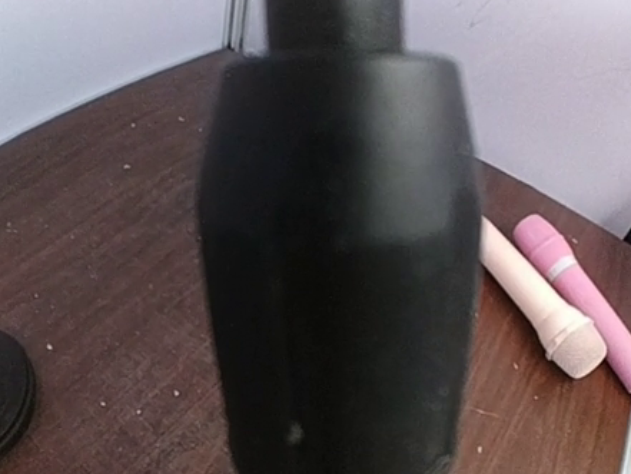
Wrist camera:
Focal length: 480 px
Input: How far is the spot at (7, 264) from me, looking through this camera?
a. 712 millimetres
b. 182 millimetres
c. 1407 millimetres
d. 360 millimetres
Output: d.
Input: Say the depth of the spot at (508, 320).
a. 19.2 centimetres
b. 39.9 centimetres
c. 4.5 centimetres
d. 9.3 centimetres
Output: b.
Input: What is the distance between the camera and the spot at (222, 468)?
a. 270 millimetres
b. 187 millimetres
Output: a.
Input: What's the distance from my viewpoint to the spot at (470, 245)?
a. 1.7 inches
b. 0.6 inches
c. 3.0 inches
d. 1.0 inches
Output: a.
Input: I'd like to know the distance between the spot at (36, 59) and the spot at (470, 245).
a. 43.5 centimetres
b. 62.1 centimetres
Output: b.
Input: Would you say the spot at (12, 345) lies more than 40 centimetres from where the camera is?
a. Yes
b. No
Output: b.
